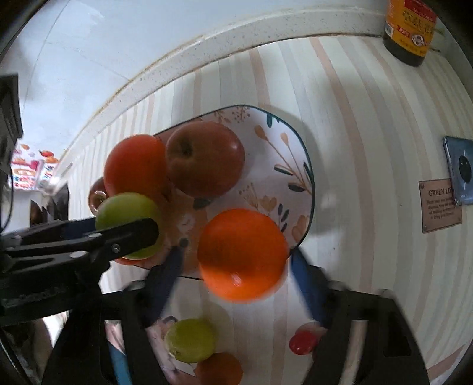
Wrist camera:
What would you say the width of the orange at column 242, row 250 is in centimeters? 5
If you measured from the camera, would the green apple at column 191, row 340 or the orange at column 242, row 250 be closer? orange
